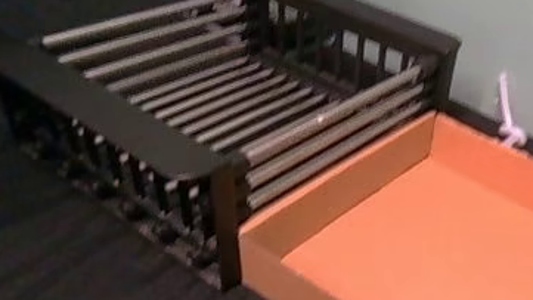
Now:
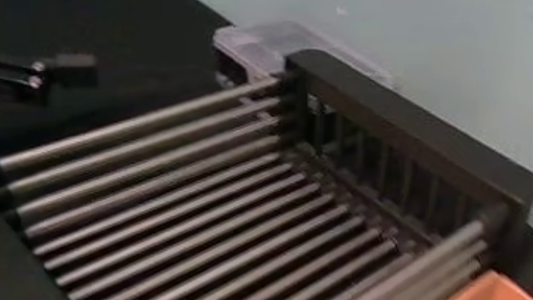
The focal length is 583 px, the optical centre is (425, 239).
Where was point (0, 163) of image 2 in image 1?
[44, 41]
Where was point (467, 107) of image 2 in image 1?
[399, 11]
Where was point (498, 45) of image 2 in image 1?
out of view
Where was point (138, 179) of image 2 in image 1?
[141, 69]
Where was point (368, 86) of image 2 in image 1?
out of view
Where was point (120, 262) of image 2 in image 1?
hidden
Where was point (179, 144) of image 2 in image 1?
[171, 41]
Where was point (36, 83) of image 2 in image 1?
out of view
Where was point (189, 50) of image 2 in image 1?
out of view
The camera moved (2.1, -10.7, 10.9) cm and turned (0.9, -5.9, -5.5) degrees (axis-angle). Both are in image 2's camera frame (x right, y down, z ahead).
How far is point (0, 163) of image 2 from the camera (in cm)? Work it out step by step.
Same point in image 1: (44, 41)
Lens distortion: too large to triangulate
Estimated depth: about 30.0 cm
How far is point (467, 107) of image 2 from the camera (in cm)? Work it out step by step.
Same point in image 1: (399, 11)
Lens distortion: small
Without the rotation = (399, 11) rotated by (-0.9, 5.9, 5.5) degrees = (480, 22)
Shift in y = 22 - 107 = -85 px
Pixels from centre = 22 - 239 = -217 px
Depth = (focal length * move down - pixels from centre * move ahead) / shift = (583 * (-10.7) - (-217) * 10.9) / (-85) = (-6238.1 - (-2365.3)) / (-85) = -3872.8 / (-85) = 45.6 cm
